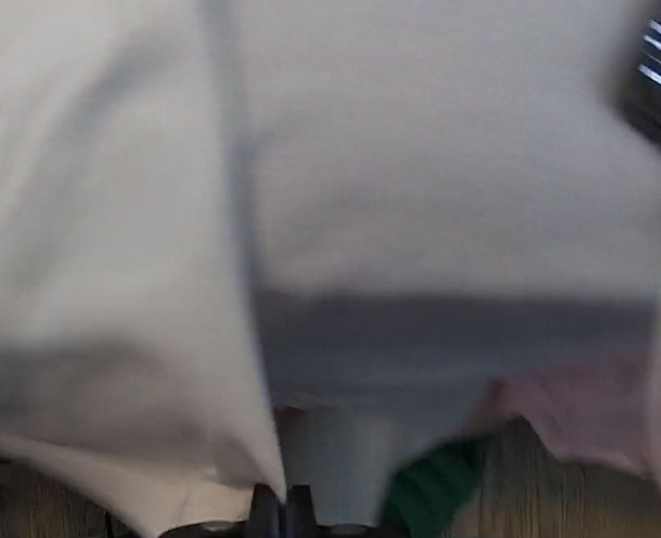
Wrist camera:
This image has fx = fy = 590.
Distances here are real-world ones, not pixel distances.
| est. distance the point at x=287, y=276 to the point at x=623, y=5 | 12.1 centimeters |
| camera depth of the bed located at x=455, y=157 | 14.0 centimeters |
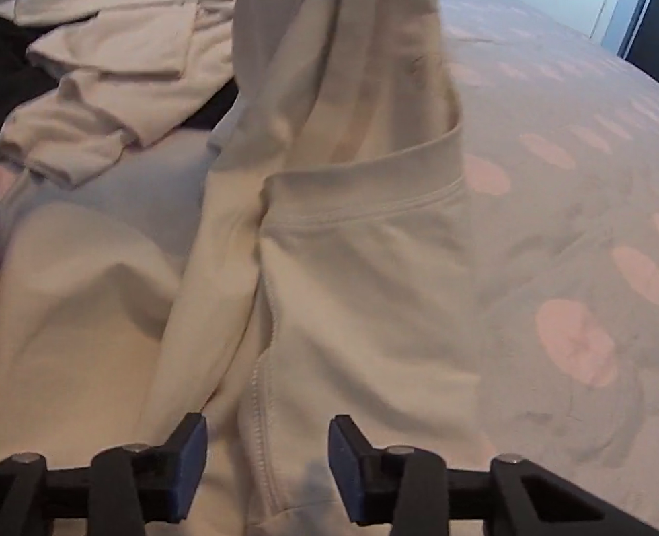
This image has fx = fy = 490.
| est. distance the point at x=51, y=87 to the point at x=545, y=137 | 51.7 centimeters |
| camera depth of the point at x=51, y=87 | 34.5 centimeters |
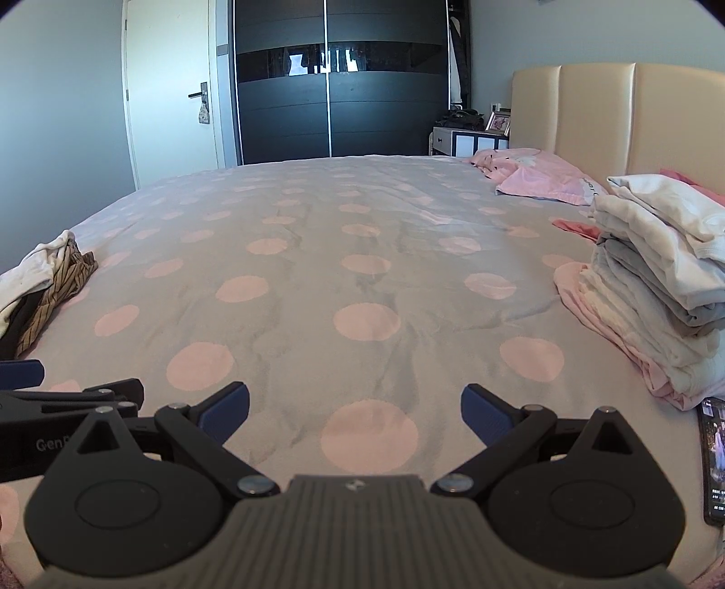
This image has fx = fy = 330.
| est. distance the dark wardrobe located at x=335, y=85 to the cream headboard located at x=612, y=118 | 194.2 centimeters |
| camera depth of the dark wardrobe located at x=335, y=85 | 210.7 centimeters |
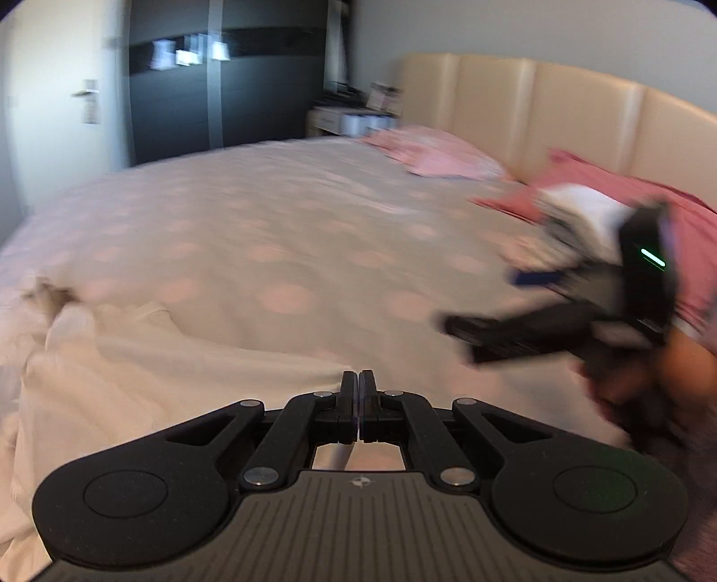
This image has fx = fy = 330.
| est. distance the cream garment located at x=148, y=372 to the point at x=222, y=44 | 243.4 centimeters |
| camera depth of the cream garment located at x=148, y=372 | 33.1 centimeters |
